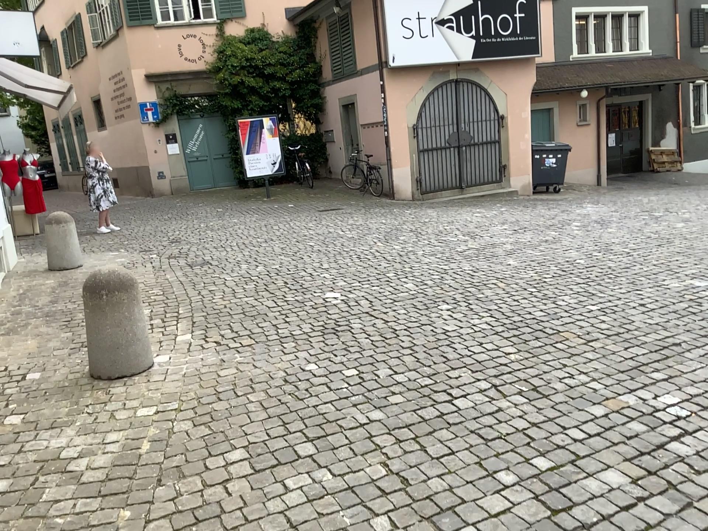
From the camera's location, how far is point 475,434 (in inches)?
110

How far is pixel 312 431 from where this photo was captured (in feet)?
9.53

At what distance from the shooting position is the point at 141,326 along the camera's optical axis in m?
3.79

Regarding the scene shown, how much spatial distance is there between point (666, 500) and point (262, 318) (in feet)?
10.2

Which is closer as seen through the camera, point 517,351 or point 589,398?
point 589,398

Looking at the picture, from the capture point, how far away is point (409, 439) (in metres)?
2.78

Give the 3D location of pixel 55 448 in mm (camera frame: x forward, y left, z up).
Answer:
(2861, 1427, -889)

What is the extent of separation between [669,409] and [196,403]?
8.12 ft

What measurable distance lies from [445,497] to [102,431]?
1772 mm

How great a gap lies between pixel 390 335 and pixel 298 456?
5.32ft

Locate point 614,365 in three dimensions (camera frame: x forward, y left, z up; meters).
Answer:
(3.51, -1.59, -0.59)

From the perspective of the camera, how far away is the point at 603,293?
4.92 metres

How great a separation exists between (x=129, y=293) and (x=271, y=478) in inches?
69.9

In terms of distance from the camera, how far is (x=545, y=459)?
2.57 metres

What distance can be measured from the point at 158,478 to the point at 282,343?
1.65m

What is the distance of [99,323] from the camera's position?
369 centimetres

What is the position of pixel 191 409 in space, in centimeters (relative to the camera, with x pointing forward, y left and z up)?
(319, 86, -78)

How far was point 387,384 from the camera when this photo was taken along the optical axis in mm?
3391

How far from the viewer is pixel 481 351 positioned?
379 cm
